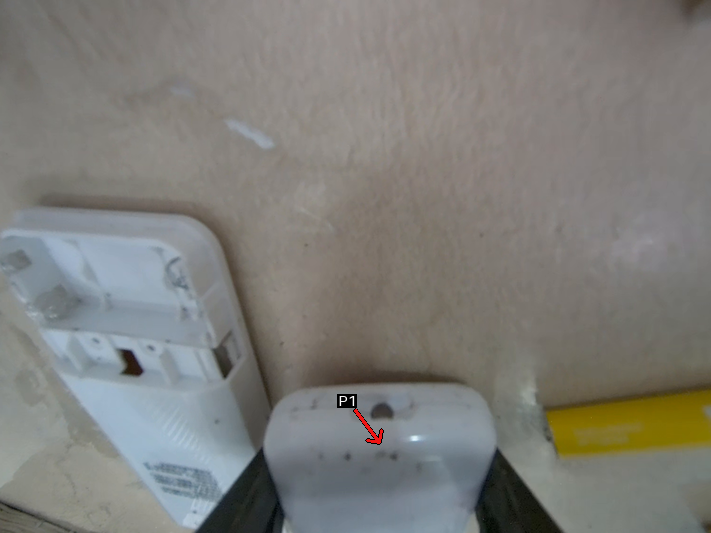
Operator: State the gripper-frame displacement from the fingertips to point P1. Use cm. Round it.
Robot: right: 0, up: 3, back: 2
